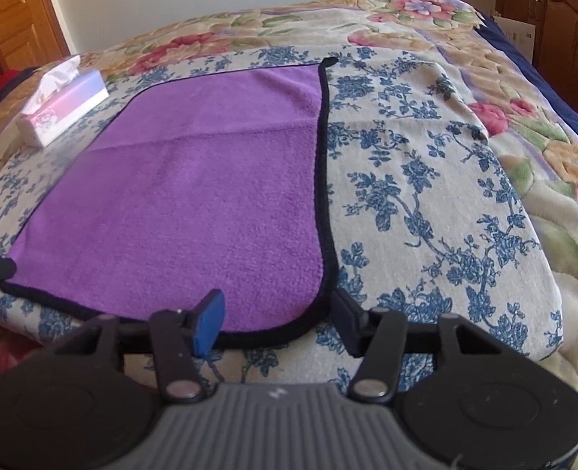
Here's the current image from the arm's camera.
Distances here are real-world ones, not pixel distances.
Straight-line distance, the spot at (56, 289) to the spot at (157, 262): 8.6 centimeters.
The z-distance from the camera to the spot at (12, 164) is 36.3 centimeters.
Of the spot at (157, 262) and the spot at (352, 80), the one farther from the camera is the spot at (352, 80).
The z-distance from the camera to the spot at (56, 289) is 18.4 centimeters.
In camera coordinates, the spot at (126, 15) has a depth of 132.0 centimeters.
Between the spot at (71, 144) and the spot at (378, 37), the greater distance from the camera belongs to the spot at (378, 37).
